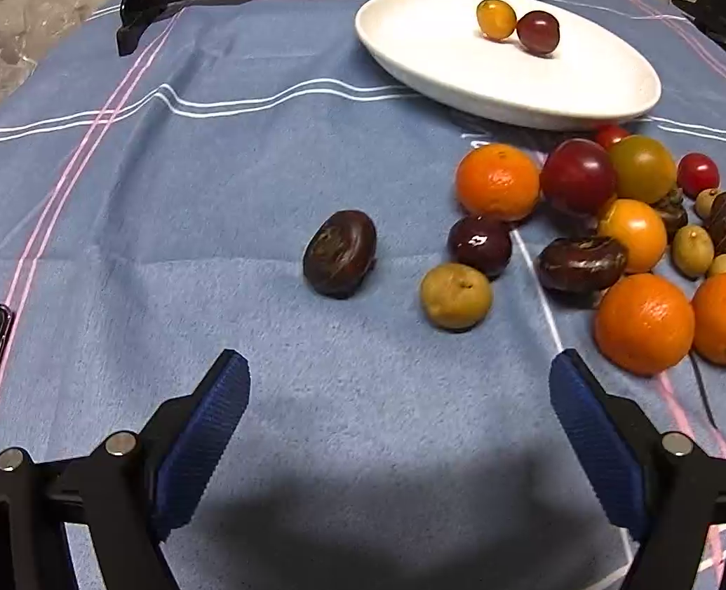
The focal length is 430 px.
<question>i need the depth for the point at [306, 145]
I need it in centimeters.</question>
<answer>Close to 24 centimeters.</answer>
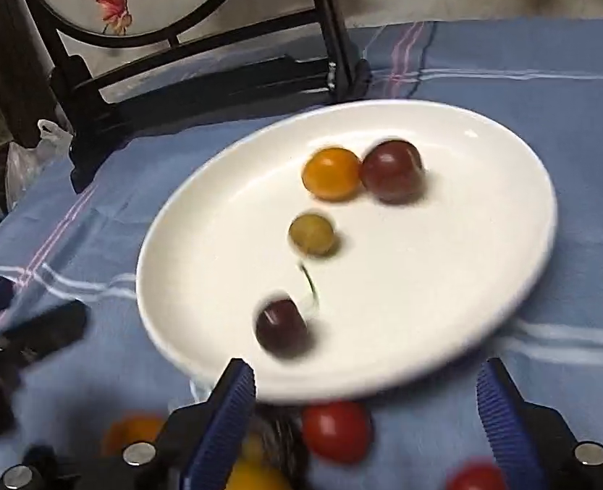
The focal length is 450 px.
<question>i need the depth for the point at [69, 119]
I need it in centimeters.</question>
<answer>Close to 49 centimeters.</answer>
